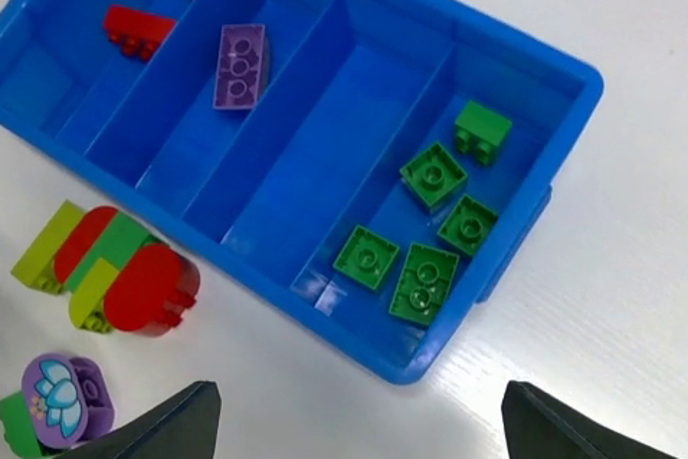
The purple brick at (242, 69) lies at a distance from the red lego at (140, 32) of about 8 centimetres.
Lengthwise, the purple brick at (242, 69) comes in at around 6 centimetres.
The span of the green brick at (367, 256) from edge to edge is 3 centimetres.
